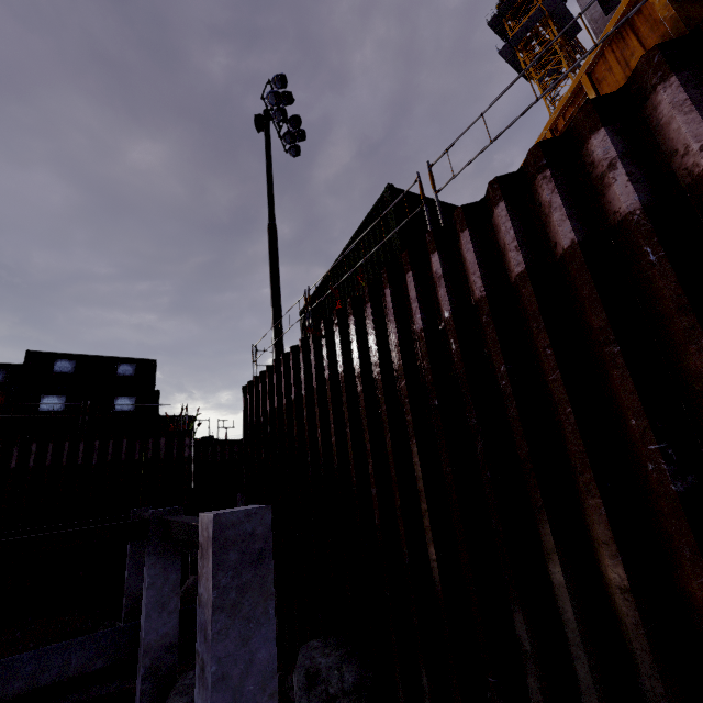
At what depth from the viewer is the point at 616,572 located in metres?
2.75

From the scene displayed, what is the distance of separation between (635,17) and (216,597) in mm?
7512

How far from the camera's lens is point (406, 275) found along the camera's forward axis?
509 cm

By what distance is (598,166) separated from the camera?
125 inches

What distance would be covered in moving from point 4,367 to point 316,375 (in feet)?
74.2

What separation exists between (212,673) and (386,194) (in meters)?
7.72

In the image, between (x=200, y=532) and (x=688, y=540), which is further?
(x=200, y=532)

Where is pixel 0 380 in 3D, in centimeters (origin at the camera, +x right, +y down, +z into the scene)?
(-1939, 161, 1942)

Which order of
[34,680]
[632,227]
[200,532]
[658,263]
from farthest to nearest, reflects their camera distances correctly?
[34,680]
[200,532]
[632,227]
[658,263]

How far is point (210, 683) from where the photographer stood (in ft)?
10.0

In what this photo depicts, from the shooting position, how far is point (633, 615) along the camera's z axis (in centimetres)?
264

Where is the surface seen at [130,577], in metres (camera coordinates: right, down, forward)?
(-6.63, 6.76, 10.53)

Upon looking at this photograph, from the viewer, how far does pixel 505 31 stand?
122 feet

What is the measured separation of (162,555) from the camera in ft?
23.4

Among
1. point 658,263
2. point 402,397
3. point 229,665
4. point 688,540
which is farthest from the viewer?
point 402,397

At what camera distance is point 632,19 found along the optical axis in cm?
397

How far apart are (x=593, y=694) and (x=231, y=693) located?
302 cm

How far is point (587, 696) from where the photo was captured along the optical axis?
2830 millimetres

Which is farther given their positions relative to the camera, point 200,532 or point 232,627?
point 200,532

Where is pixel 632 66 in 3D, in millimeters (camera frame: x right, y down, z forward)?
(3206, -3256, 4016)

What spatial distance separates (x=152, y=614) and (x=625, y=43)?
11.4 meters

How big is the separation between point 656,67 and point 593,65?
2.28 meters
